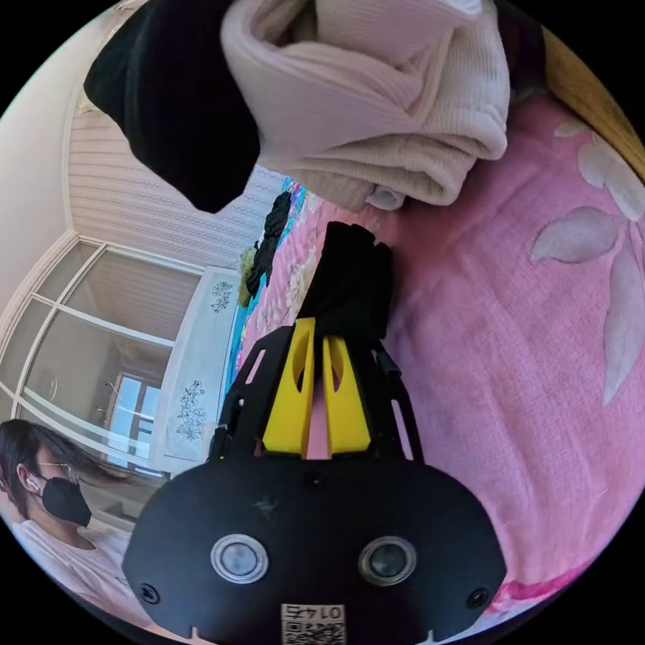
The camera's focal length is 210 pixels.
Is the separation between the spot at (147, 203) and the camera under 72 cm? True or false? False.
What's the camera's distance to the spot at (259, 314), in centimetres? 81.8 cm.
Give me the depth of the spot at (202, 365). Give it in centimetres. 148.1 cm.
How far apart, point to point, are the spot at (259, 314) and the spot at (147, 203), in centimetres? 177.7 cm.
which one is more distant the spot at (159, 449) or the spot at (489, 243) The spot at (159, 449).
